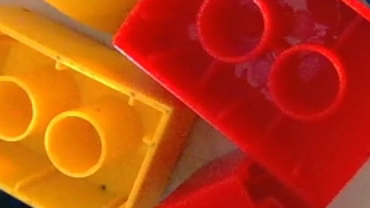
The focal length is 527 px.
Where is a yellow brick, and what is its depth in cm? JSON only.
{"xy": [47, 119], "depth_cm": 10.4}
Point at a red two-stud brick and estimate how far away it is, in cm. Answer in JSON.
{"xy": [281, 52], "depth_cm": 8.9}
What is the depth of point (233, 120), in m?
0.092
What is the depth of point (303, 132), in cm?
9.0
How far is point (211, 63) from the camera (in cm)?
9.3
